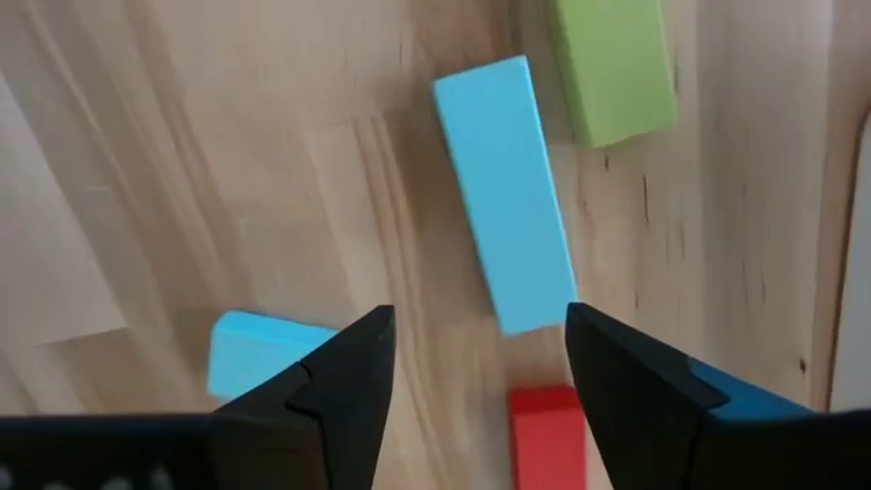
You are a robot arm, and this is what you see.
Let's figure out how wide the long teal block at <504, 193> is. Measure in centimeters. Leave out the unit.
2.9
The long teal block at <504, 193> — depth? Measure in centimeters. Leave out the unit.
14.2
